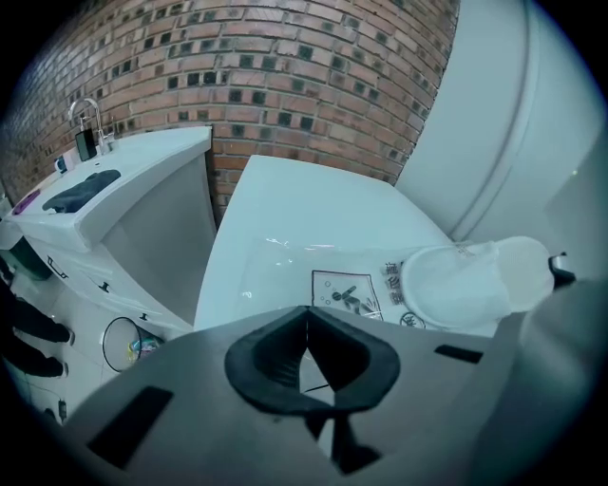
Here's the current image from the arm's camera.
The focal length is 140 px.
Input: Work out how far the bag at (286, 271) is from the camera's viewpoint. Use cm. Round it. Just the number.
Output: 14
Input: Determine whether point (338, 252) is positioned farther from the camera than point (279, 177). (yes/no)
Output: no
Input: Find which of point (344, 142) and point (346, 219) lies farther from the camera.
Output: point (344, 142)
